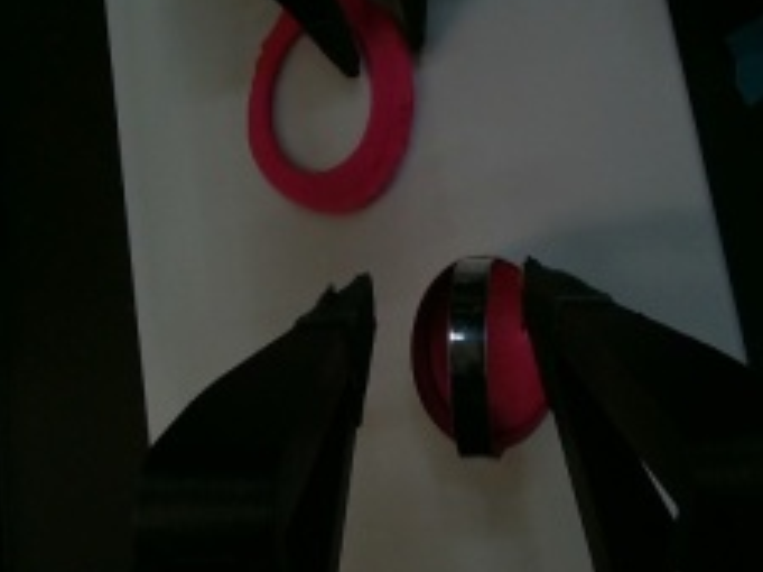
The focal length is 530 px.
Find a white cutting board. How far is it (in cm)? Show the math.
Location: (552, 122)
Endpoints: (131, 255), (704, 178)
Apparent span = sqrt((704 - 131)^2 + (255 - 178)^2) = 578 px
Actual span ≈ 27.5 cm
Distance from the camera = focal length * actual span / apparent span = 530 * 27.5 / 578 = 25.2 cm
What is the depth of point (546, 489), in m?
0.222
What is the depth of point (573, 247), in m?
0.226
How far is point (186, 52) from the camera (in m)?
0.272
